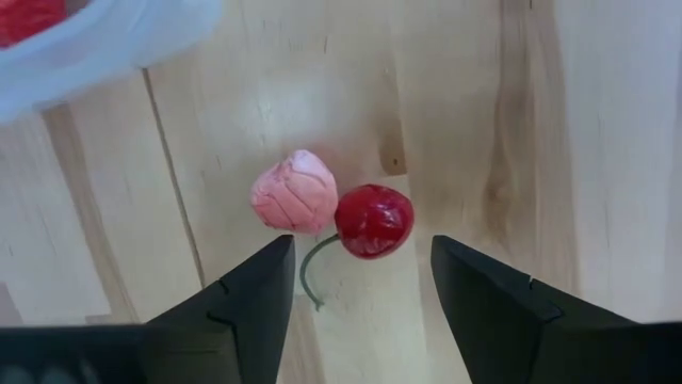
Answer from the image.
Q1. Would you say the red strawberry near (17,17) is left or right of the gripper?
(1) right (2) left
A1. 2

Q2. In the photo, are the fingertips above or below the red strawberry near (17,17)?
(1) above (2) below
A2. 2

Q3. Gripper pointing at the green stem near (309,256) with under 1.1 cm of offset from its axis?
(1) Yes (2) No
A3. 2

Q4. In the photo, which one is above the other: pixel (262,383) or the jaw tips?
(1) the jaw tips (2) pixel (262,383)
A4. 1

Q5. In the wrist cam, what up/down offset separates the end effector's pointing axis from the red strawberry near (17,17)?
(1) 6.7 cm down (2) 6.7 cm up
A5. 2

